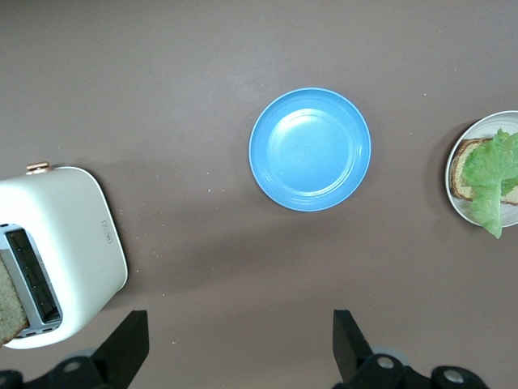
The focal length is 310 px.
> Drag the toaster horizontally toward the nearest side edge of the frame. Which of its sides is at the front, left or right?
left
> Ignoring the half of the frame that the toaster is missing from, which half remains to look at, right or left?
left
